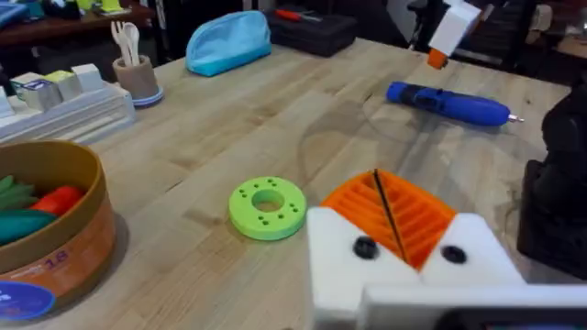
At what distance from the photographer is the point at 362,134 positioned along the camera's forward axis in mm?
543

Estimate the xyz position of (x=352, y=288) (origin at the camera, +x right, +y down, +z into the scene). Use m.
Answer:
(0.019, 0.037, 0.102)

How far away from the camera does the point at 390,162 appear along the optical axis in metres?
0.485

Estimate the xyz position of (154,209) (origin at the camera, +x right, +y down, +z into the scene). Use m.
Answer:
(-0.158, 0.048, 0.388)

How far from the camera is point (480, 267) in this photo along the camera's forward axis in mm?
111

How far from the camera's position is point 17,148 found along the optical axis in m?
0.309

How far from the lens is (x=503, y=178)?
0.471 m

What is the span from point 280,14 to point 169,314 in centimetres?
74.8

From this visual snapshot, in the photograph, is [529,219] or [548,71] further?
[548,71]

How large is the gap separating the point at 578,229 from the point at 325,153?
0.310 metres

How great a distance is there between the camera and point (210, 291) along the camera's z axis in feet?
1.016

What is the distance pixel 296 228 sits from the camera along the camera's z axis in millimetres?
370

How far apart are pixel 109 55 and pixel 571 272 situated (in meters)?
2.973

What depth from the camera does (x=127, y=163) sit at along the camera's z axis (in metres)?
0.450

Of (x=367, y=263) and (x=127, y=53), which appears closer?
(x=367, y=263)

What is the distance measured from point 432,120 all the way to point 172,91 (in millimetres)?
477

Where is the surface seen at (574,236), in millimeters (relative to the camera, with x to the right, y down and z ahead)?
(311, 74, 366)

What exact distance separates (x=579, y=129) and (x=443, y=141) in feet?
0.713

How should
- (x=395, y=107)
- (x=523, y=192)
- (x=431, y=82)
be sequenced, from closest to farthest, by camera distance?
(x=523, y=192)
(x=395, y=107)
(x=431, y=82)

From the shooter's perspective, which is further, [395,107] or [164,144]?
[395,107]

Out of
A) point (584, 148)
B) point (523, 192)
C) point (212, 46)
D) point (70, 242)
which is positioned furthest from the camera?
point (212, 46)

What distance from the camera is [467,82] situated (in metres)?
0.734

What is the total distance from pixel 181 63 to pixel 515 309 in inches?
29.87
